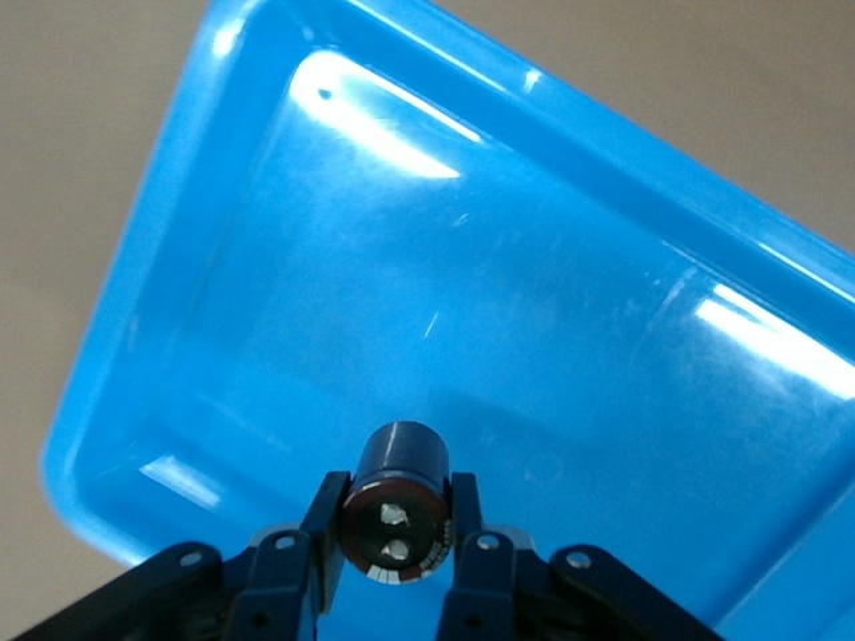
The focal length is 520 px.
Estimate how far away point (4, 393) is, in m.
0.253
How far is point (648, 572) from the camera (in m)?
0.240
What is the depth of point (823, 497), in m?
0.223
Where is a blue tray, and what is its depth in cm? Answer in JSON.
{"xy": [390, 226], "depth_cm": 21.2}
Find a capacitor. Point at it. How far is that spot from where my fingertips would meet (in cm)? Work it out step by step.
Where the fingertips would meet: at (399, 521), depth ~ 16.4 cm
Capacitor: at (396, 514), depth ~ 13.6 cm
Ahead = object depth - fingertip depth = 13.6 - 16.4 = -2.8 cm
Right of the fingertips ~ 0.1 cm
Down from the fingertips ~ -1.3 cm
Straight-line distance = sqrt(ahead**2 + right**2 + down**2) = sqrt((-2.8)**2 + 0.1**2 + (-1.3)**2) = 3.1 cm
